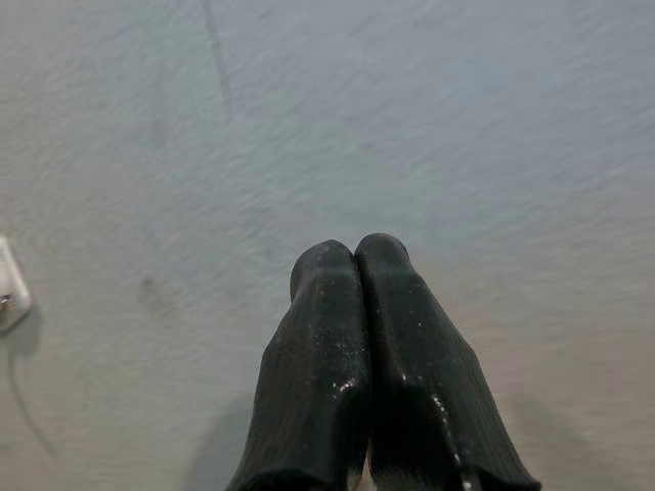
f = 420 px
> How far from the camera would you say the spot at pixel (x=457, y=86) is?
~4.3 inches
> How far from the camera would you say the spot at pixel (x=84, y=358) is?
~7.2 inches
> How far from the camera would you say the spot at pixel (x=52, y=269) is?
~7.3 inches
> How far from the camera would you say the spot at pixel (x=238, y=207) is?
~5.6 inches
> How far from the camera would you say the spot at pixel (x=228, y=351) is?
~6.0 inches
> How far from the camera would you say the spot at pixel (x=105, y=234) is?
~6.7 inches
